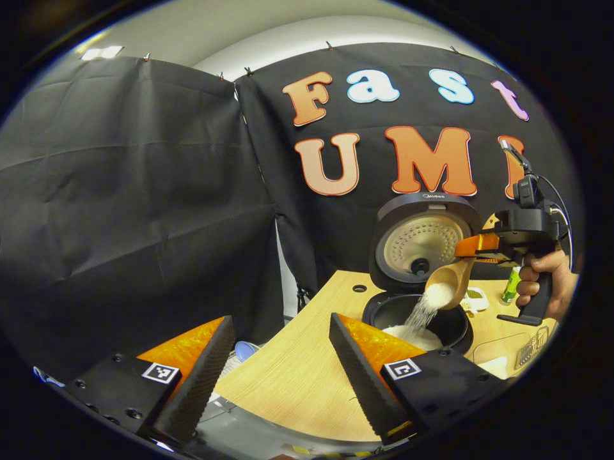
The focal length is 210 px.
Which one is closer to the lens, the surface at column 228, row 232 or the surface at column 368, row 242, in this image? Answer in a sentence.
The surface at column 228, row 232 and the surface at column 368, row 242 differ in depth, and the closer of them is the surface at column 228, row 232.
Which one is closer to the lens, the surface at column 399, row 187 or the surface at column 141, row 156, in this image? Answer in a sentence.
The surface at column 399, row 187 and the surface at column 141, row 156 differ in depth, and the closer of them is the surface at column 141, row 156.
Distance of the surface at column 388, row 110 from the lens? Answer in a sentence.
From the lens, the surface at column 388, row 110 is about 70.0 centimetres away.
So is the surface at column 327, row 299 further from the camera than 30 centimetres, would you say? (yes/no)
Yes.
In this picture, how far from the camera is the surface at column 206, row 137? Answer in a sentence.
The distance from the camera to the surface at column 206, row 137 is 74.0 centimetres.
